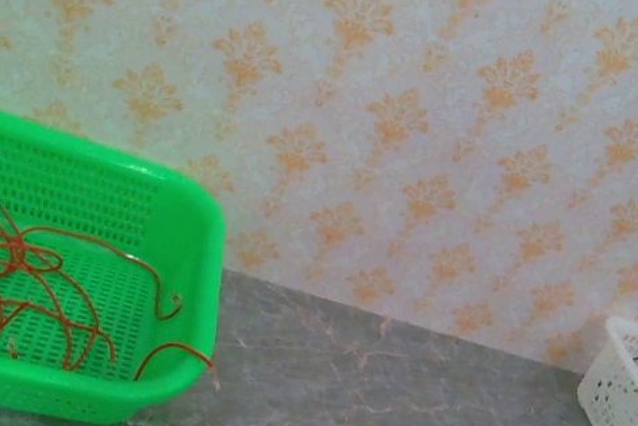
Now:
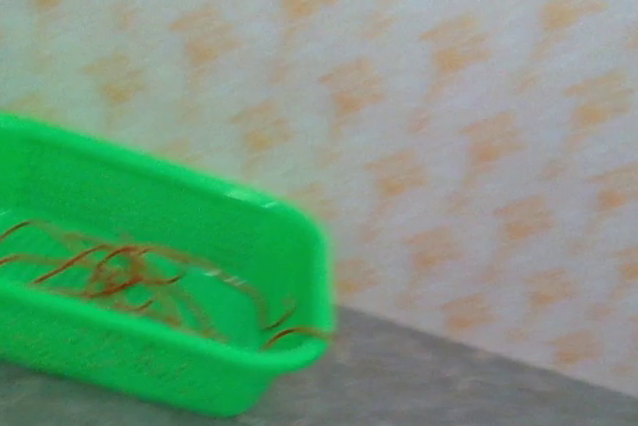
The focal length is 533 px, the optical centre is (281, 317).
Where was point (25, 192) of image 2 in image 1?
out of view
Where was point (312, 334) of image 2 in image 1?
[194, 354]
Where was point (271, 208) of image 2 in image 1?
[165, 183]
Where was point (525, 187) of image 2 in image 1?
[431, 167]
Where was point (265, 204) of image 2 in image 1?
[158, 179]
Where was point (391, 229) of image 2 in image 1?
[295, 204]
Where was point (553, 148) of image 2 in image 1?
[461, 129]
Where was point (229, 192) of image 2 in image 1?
[119, 165]
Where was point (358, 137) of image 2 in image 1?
[258, 109]
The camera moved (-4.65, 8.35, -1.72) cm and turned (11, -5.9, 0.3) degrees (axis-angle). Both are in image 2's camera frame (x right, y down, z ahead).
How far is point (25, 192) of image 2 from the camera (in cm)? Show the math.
Match in image 1: out of view, so can't triangulate
Estimated depth ≈ 53.7 cm
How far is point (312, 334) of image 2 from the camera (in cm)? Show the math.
Match in image 1: (194, 354)
Lens distortion: small
Without the rotation = (194, 354) rotated by (-11, 5.9, -0.3) degrees = (248, 459)
Shift in y = 459 - 334 = 125 px
Pixels from centre = 459 - 317 = 142 px
Depth = (focal length * move down - pixels from centre * move ahead) / shift = (533 * 8.35 - 142 * (-1.72)) / 125 = (4450.55 - (-244.24)) / 125 = 4694.79 / 125 = 37.6 cm
